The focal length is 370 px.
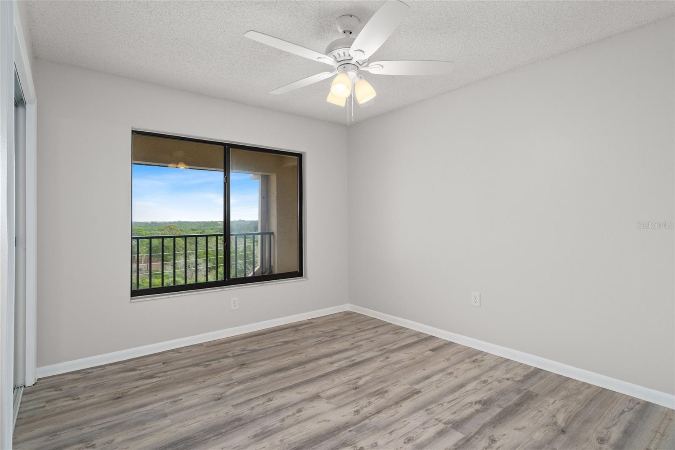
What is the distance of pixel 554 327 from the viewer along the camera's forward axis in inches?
113

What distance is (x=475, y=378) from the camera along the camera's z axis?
9.02ft

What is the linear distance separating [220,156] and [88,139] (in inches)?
47.6

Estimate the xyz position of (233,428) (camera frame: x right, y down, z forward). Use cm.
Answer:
(-60, 118, 213)

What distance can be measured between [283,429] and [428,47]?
270 centimetres

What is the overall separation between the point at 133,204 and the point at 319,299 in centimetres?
229

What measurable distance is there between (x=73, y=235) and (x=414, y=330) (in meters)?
3.28

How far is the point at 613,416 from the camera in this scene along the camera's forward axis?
7.30 feet

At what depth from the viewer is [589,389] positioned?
8.43 feet

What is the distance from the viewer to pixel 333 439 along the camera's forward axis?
6.61 ft

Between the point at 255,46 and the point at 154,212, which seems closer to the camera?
the point at 255,46

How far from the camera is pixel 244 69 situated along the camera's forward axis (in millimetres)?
3025

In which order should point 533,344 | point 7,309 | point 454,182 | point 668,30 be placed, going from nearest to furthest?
1. point 7,309
2. point 668,30
3. point 533,344
4. point 454,182

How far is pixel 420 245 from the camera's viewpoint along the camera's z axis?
3.92 m

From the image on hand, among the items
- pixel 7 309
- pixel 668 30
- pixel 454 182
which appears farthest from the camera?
pixel 454 182

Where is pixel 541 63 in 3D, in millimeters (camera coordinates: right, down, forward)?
(1615, -1280, 2918)

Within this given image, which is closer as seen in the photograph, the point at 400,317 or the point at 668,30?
the point at 668,30

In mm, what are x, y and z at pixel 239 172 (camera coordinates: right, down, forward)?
(-1094, -586, 4102)

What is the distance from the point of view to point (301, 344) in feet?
11.6

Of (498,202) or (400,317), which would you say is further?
(400,317)

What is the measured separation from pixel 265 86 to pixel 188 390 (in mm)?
2603

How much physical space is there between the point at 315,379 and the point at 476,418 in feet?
3.77

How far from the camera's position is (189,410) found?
2.32 meters
